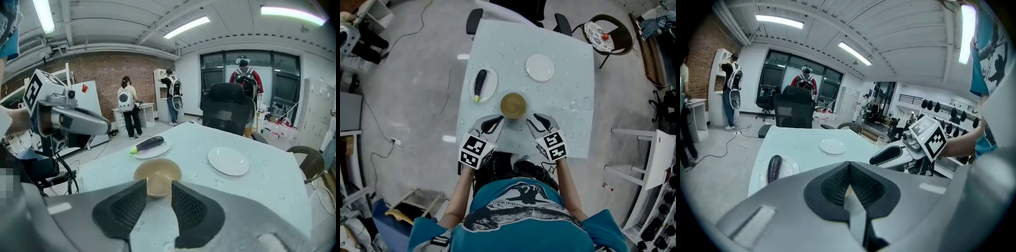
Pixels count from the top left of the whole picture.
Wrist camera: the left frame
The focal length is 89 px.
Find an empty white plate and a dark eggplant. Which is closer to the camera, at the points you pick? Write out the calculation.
Empty white plate: at (228, 161), depth ≈ 26.3 cm
Dark eggplant: at (149, 144), depth ≈ 37.2 cm
Comparison: 26.3 < 37.2
Closer to the camera: empty white plate
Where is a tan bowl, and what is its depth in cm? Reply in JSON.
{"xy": [158, 172], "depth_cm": 24.6}
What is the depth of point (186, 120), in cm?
330.5
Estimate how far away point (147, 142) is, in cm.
37.1
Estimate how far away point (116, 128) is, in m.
2.649
